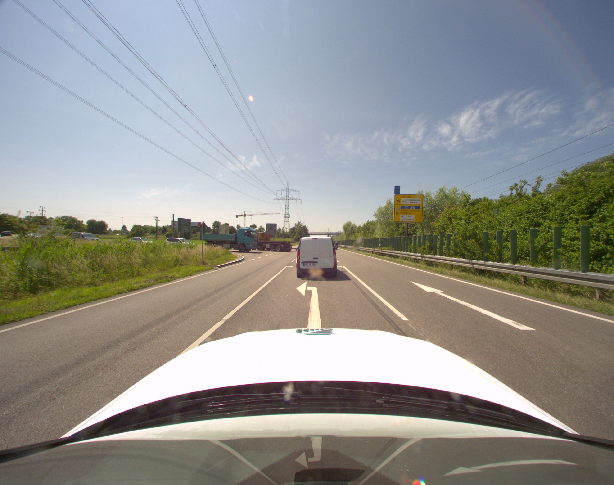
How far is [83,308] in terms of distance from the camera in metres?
5.36

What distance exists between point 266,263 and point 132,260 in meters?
7.54

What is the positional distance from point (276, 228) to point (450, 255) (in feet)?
137

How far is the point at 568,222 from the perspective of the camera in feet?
28.8

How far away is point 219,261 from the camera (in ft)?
51.6

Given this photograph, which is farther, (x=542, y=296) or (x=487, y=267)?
(x=487, y=267)

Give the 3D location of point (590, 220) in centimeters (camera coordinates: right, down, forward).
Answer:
(983, -71, 809)

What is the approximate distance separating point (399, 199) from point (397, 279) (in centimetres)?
1341

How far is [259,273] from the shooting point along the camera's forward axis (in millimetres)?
11417

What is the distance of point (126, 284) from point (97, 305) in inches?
111

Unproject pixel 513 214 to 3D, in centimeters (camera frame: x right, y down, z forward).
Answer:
(1005, -129, 1140)

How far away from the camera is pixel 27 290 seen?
671 centimetres

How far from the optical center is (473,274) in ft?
31.9

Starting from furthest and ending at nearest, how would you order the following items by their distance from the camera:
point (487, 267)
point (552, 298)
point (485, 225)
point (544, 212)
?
point (485, 225) > point (544, 212) > point (487, 267) > point (552, 298)

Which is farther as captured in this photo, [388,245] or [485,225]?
[388,245]

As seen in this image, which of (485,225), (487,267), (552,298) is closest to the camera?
(552,298)

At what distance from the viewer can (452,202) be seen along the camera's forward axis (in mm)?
19291

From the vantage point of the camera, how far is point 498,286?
7552 mm

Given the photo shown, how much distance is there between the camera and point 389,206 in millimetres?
29839

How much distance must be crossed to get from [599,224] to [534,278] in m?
3.09

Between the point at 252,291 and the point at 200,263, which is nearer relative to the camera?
the point at 252,291

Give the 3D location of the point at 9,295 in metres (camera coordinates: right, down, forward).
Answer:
(-8.24, 1.47, 6.27)

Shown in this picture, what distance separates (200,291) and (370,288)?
5426 millimetres
